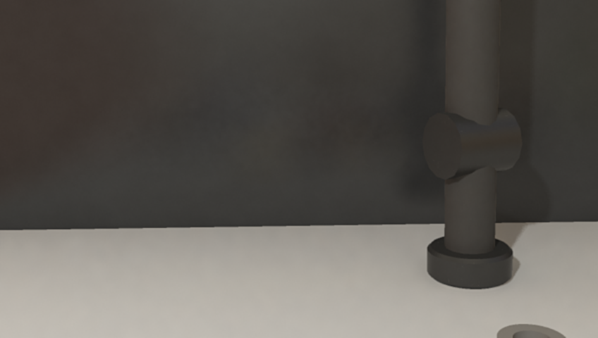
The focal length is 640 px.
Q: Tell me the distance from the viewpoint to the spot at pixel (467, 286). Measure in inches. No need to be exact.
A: 27
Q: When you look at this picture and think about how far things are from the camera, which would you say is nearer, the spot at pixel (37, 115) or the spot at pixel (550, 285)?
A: spot at pixel (550, 285)
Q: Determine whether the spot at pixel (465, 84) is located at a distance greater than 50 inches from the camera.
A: no
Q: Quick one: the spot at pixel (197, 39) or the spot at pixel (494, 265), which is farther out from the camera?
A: spot at pixel (197, 39)
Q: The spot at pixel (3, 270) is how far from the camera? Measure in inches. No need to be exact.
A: 32
